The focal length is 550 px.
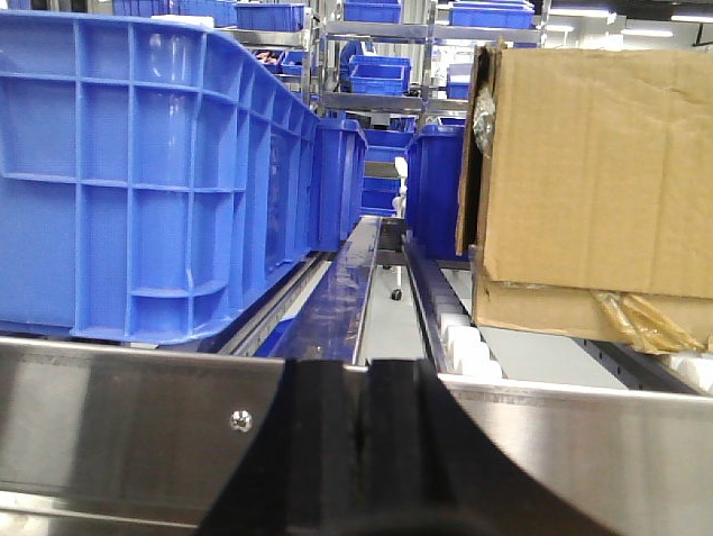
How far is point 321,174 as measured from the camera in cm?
70.8

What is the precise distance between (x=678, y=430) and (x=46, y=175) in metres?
0.312

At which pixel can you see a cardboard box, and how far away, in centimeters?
[597,179], 36.7 centimeters

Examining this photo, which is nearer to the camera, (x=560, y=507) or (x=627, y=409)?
(x=560, y=507)

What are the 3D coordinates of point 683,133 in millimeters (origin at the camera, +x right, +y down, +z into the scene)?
(207, -86, 354)

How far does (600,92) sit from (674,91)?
44 mm

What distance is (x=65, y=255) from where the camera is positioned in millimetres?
292

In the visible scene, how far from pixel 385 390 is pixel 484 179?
313 millimetres

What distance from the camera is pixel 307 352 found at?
1.043 feet

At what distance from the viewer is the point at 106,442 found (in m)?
0.235

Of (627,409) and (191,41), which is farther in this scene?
(191,41)

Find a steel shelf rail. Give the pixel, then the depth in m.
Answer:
[133, 419], 0.234 m

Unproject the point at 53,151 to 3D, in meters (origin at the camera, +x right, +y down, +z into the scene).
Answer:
(-0.153, -0.059, 0.281)

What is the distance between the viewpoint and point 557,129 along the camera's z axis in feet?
1.206

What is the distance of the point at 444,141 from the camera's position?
69.2 cm

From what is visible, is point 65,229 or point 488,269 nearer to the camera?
point 65,229

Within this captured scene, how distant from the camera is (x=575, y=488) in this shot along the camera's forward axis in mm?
237

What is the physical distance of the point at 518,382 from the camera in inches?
9.62

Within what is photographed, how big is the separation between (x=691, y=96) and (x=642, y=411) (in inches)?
9.06
